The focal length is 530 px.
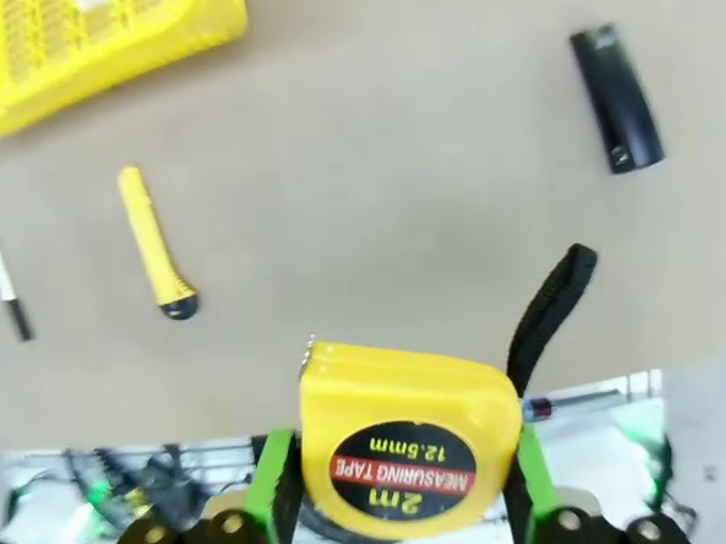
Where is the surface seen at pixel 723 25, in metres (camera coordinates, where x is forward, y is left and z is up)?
(0.323, -0.289, 0.205)

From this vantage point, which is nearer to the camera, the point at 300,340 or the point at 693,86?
the point at 693,86

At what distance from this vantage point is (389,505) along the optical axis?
11.8 cm

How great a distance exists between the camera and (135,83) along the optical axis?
437 mm

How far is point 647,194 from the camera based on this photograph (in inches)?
14.97

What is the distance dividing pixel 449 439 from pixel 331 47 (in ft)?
1.184

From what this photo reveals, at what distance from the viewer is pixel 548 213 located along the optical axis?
15.86 inches

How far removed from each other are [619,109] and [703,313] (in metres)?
0.198

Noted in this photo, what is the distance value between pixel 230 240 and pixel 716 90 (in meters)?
0.439

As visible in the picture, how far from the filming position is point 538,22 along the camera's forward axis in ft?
1.179

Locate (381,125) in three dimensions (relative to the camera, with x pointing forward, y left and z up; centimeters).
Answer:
(40.9, -1.4, 11.7)

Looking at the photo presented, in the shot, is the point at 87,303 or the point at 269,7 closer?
the point at 269,7

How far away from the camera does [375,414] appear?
0.372 ft

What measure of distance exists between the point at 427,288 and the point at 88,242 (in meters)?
0.345

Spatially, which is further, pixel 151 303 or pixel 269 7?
pixel 151 303

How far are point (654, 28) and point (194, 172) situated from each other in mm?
408

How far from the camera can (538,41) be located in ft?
1.194

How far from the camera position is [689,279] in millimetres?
392

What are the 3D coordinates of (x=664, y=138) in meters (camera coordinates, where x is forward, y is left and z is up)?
(0.364, -0.239, 0.109)

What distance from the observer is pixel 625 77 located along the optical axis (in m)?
0.342

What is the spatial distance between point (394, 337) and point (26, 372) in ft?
1.463
